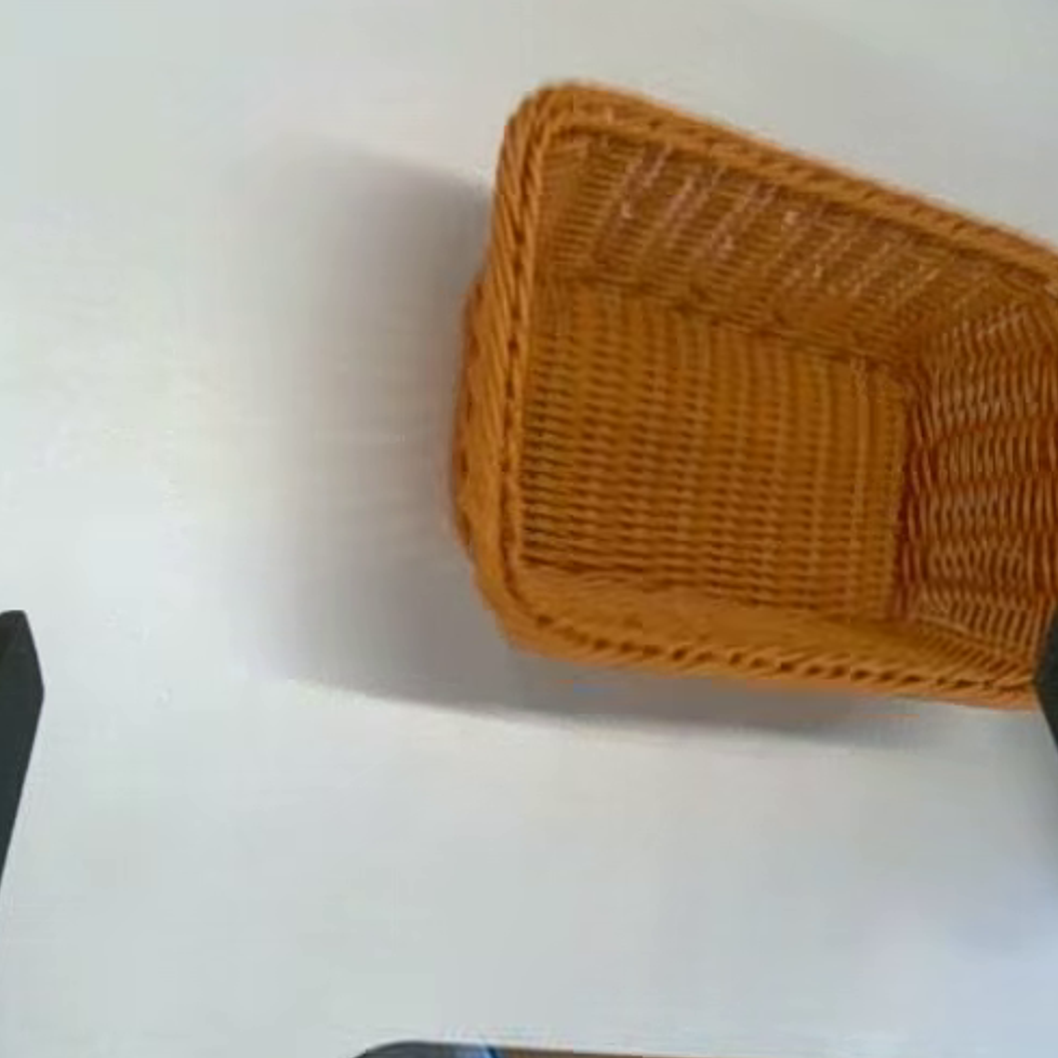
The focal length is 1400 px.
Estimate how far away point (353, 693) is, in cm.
53.0
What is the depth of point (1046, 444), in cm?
59.2
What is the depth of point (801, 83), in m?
0.644
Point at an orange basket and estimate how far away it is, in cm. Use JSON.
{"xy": [775, 418], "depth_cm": 62.1}
